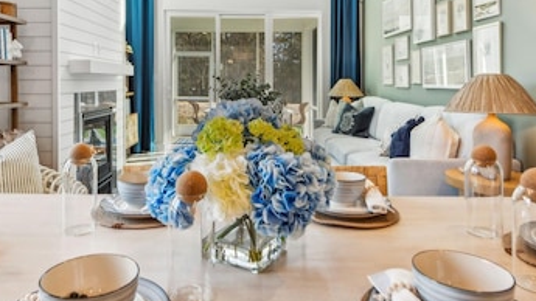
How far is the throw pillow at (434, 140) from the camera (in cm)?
279.1
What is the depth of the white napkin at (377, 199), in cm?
121.5
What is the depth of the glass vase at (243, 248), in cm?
91.4
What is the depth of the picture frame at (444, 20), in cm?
356.8
